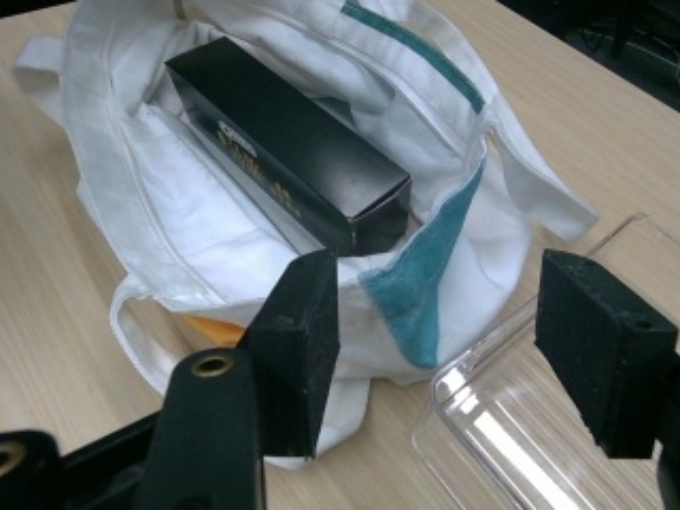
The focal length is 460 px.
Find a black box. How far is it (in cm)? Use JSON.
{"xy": [279, 143], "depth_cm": 26.9}
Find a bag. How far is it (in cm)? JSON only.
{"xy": [375, 58], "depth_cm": 30.7}
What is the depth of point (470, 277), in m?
0.22
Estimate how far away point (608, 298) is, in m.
0.08
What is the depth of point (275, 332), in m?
0.07
